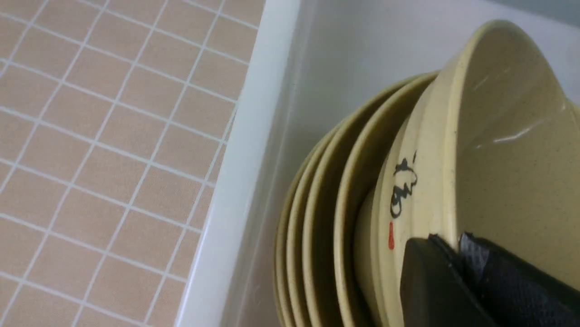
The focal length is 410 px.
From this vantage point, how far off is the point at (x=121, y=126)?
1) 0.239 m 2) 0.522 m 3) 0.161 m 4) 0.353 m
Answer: 4)
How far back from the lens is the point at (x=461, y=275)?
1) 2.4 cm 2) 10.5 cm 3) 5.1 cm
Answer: 2)
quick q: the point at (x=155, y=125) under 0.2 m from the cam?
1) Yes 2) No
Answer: 2)
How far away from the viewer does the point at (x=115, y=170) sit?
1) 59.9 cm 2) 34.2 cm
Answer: 2)
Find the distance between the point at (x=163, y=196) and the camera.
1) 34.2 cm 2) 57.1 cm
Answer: 1)
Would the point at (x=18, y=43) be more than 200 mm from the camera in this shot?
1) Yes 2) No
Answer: 1)
